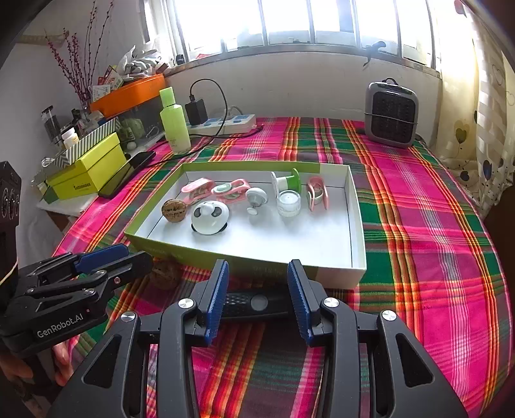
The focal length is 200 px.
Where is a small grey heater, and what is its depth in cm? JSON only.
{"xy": [391, 114], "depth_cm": 28.6}
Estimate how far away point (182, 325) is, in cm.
6.6
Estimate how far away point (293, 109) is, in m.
0.552
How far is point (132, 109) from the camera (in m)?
0.457
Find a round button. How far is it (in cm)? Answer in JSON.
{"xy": [260, 303], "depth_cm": 13.6}
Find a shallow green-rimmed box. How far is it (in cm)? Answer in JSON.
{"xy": [357, 225], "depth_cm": 16.7}
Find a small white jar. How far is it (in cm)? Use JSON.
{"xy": [289, 202], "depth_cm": 21.5}
